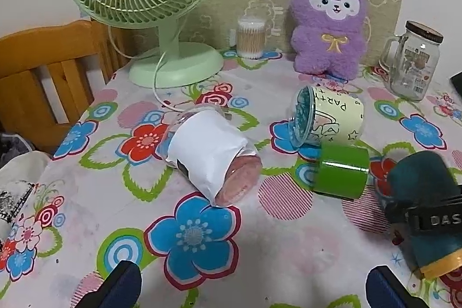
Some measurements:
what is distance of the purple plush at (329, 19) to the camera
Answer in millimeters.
Looks like 378 mm.
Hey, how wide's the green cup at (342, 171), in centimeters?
Around 5.1 cm across.
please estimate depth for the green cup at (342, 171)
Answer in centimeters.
23.6 cm from the camera.
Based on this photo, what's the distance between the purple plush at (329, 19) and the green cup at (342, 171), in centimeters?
Somewhere around 30.4 cm.
